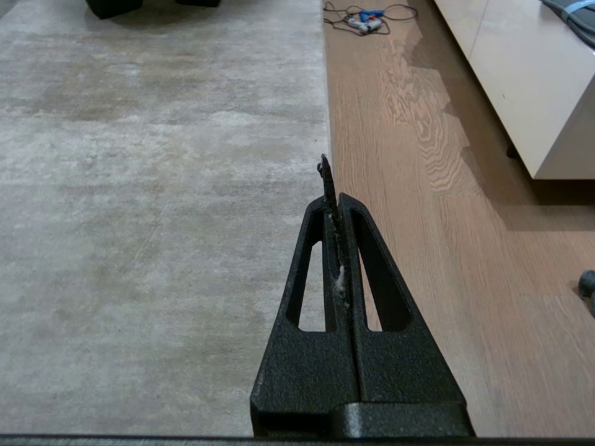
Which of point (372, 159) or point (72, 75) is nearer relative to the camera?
point (372, 159)

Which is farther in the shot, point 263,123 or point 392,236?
point 263,123

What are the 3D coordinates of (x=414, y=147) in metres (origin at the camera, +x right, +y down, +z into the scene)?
(0.351, -0.226, 1.199)

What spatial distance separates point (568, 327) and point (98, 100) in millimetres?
1480

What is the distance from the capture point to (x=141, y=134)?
1.23 m

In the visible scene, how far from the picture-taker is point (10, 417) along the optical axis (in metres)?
0.71

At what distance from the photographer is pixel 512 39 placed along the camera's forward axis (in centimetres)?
103.0

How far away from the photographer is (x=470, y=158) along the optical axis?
3.816 ft

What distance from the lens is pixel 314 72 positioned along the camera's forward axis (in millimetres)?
1470

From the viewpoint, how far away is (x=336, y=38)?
1.66m

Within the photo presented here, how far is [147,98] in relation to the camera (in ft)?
4.45

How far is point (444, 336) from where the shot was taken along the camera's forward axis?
2.631ft

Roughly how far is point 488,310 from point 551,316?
0.419 feet

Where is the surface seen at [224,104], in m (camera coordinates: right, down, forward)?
(-0.243, -0.393, 1.337)

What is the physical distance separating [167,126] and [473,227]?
934mm

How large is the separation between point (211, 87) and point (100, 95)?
1.232 feet

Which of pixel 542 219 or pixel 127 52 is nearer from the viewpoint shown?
pixel 542 219

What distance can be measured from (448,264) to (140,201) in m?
0.78

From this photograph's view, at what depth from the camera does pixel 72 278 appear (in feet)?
2.94

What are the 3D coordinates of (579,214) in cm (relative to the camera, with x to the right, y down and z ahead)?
(72.2, -2.1, 101.0)

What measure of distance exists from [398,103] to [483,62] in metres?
0.28

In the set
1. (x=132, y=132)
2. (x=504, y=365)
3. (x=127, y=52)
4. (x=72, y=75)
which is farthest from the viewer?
(x=127, y=52)

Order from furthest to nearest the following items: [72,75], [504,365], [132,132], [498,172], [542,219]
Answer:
[72,75]
[132,132]
[498,172]
[542,219]
[504,365]
